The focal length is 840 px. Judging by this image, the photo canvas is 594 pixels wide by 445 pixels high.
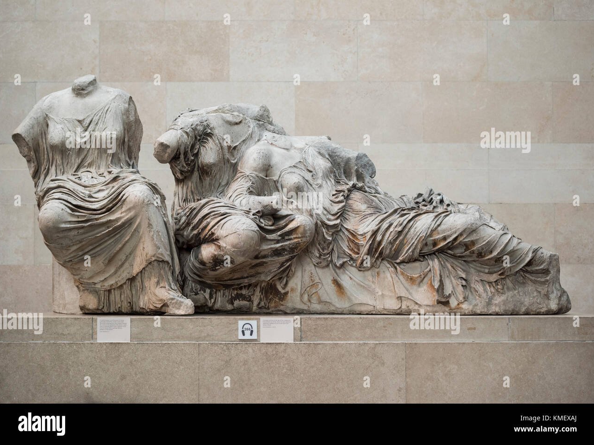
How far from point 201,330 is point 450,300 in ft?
6.04

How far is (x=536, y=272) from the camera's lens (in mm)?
6245

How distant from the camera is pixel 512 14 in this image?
9.37 m

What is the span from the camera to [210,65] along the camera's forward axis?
9.24 m

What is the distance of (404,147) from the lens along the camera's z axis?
9.22 metres

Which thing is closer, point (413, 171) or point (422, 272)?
point (422, 272)

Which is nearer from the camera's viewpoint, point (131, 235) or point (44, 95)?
point (131, 235)

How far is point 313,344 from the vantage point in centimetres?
580

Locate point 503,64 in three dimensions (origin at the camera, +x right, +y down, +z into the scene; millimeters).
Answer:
(2298, -1756, 9335)

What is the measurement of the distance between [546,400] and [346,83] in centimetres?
458

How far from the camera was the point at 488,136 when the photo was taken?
9.19 meters

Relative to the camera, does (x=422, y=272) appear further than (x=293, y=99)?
No

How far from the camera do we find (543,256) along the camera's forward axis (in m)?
6.21

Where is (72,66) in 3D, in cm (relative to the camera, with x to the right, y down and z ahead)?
(-247, -172, 923)

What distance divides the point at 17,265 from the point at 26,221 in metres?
0.48

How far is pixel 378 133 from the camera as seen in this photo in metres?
9.26

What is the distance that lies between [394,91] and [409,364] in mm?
4269

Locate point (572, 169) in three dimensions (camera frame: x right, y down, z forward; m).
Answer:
(3.01, -0.58, 9.18)

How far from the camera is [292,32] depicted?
927 centimetres

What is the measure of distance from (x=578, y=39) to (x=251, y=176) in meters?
4.81

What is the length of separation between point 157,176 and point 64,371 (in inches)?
147
